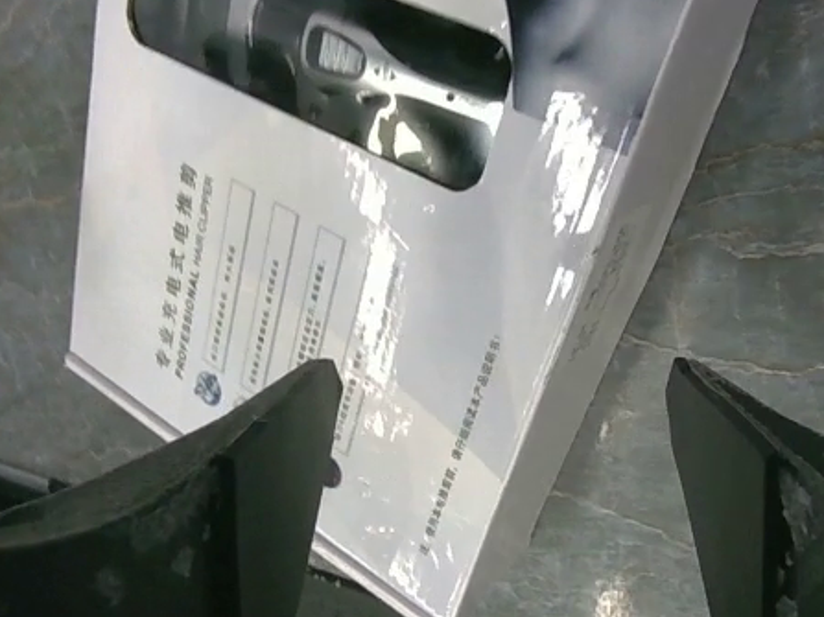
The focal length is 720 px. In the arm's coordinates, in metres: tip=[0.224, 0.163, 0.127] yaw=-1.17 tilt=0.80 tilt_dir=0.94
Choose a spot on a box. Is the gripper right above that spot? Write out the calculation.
Box: at (410, 70)
Spot straight below the gripper: (650, 284)
Error right in the image: about -0.055 m
Error up in the image: about 0.067 m
Image right, in the arm's axes = (cos(yaw), sin(yaw)) = (cos(-1.17), sin(-1.17)) = (0.390, -0.921)
Image up, in the arm's axes = (-sin(yaw), cos(yaw)) = (0.921, 0.390)
Move = error right * image right + error up * image up = -0.055 * (0.390, -0.921) + 0.067 * (0.921, 0.390) = (0.040, 0.077) m
Goal = tip + move = (0.224, 0.163) + (0.040, 0.077) = (0.264, 0.240) m
Distance to move = sqrt(0.040^2 + 0.077^2) = 0.087 m
Lined up (within 0.02 m)? 0.087 >= 0.02, so no
